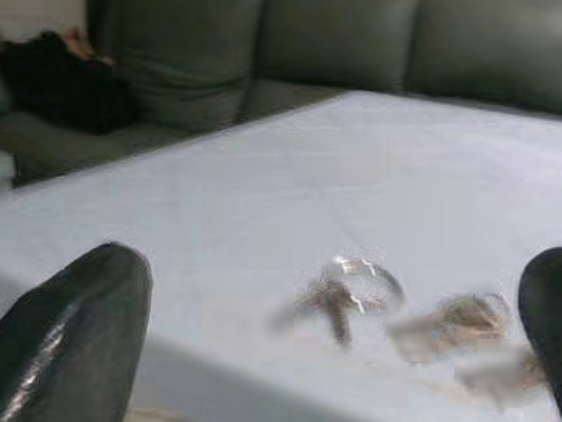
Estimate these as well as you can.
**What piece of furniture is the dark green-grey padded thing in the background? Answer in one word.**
Sofa

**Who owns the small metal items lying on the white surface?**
I can't tell from the photo.

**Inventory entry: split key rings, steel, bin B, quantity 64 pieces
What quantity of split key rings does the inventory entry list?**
64 pieces

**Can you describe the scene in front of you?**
I'm looking across a smooth white surface with a few small metallic items near the front, including what look like keys on a ring. Two dark fingers of my gripper reach in from the left and right edges. Behind the surface is a dark green-grey sofa with something black lying on it at the left.

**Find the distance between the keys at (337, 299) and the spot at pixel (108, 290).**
21.7 centimetres

